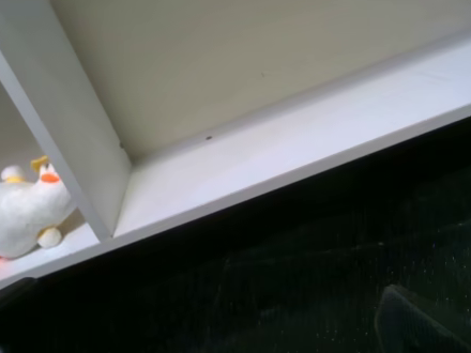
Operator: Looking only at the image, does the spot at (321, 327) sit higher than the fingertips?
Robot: Nope.
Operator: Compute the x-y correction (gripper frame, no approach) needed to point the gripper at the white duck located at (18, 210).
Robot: Left: 0.191 metres and down: 0.113 metres.
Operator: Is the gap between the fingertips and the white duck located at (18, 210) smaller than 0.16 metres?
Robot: Nope.
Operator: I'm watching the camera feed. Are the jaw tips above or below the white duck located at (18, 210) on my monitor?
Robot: Below.
